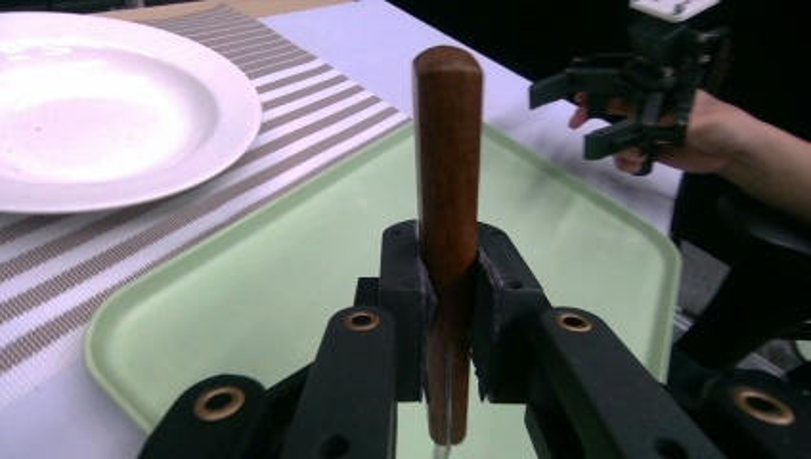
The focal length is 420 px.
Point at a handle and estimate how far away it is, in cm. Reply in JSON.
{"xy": [448, 77], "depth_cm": 7.0}
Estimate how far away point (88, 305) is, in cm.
20.8
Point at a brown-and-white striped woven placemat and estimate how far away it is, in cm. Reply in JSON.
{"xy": [71, 255], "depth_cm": 22.3}
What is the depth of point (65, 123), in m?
0.276
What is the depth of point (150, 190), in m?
0.226
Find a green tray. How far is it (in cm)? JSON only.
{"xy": [226, 312], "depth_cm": 22.5}
